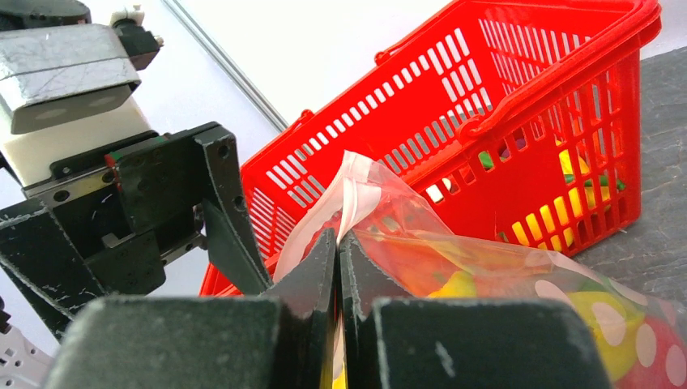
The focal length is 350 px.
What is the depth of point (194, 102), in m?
0.91
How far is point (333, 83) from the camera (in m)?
0.88
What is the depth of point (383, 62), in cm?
52.6
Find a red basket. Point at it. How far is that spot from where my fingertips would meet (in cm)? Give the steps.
Where the fingertips would meet: pixel (337, 235), depth ≈ 15.0 cm
Red basket: pixel (509, 77), depth ≈ 50.4 cm
Forward = object depth − fingertip depth = 50.4 − 15.0 = 35.4 cm
Right of the fingertips ≈ 24.4 cm
Down from the fingertips ≈ -18.8 cm
Distance = √(forward² + right² + down²) = √(35.4² + 24.4² + (-18.8)²) = 46.9 cm
